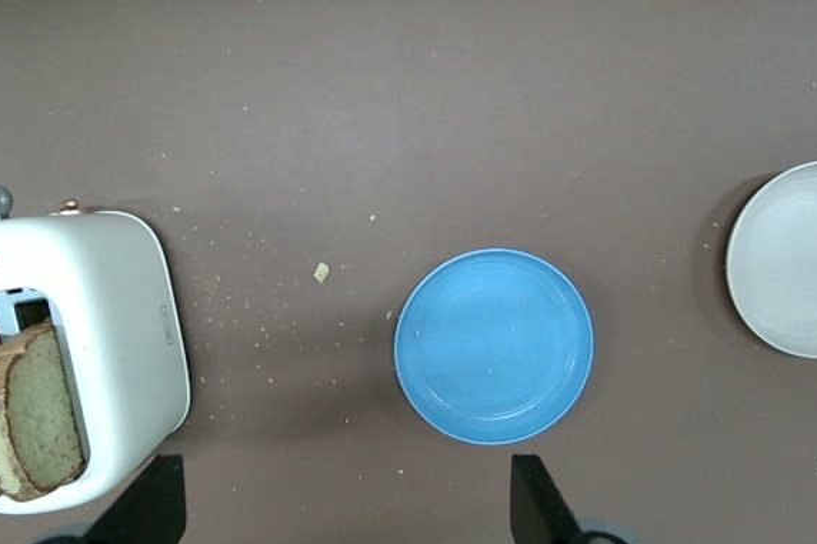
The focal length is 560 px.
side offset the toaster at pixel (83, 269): 21.3 cm left
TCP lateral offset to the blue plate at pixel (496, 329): 12.3 cm right
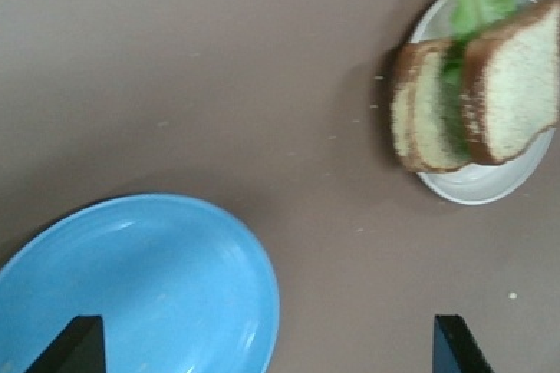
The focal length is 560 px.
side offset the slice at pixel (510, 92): 16.5 cm right
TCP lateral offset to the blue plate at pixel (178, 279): 7.9 cm left
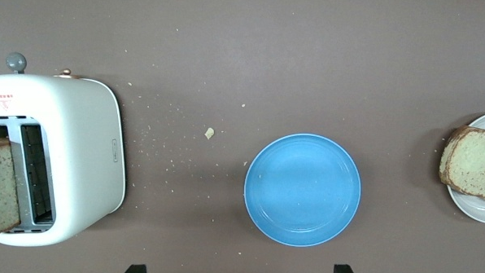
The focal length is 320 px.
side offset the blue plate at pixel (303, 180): 8.2 cm right
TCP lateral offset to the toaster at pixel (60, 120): 23.8 cm left
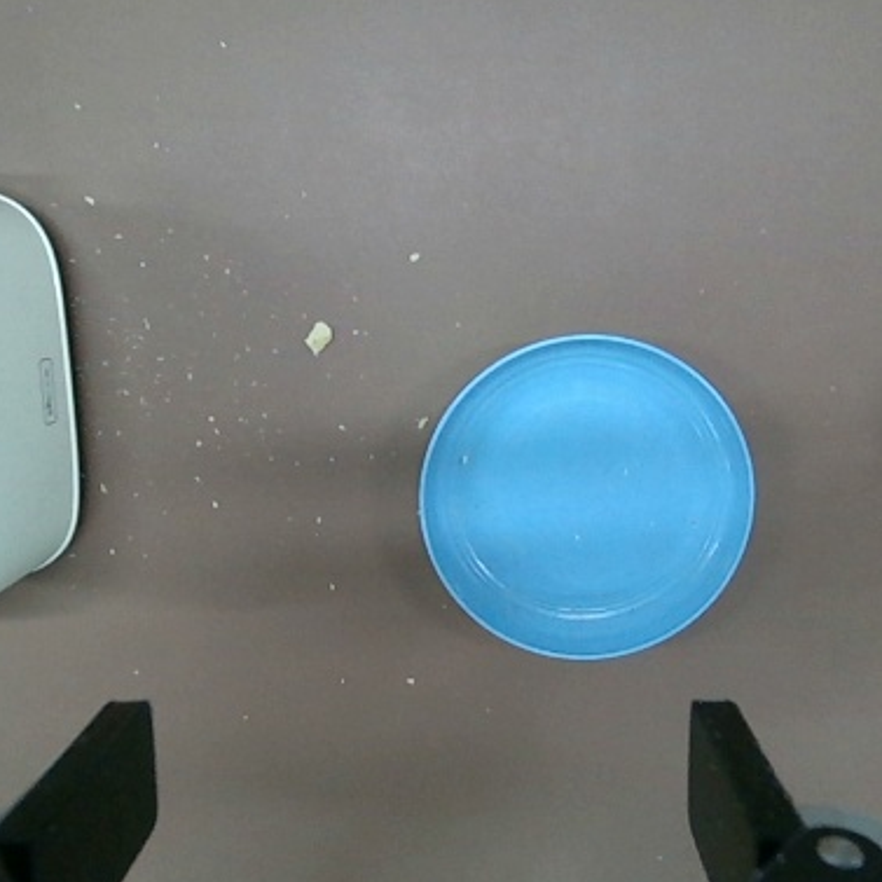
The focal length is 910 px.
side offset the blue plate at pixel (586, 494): 7.3 cm right
